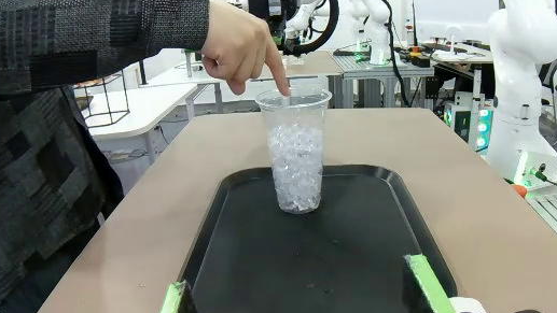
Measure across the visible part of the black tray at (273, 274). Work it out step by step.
Physical span: about 26.5 cm
Edges: (190, 256), (438, 249)
Span in pixels = sqrt((438 - 190)^2 + (256 - 249)^2) = 248 px
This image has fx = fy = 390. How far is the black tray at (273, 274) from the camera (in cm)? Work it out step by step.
Depth = focal length * physical span / span in pixels = 390 * 26.5 / 248 = 41.7 cm
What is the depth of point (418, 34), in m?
2.472
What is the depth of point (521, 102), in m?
0.712
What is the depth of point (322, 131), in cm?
45.9
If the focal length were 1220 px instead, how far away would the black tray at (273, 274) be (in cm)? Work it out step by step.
Depth = focal length * physical span / span in pixels = 1220 * 26.5 / 248 = 130.4 cm
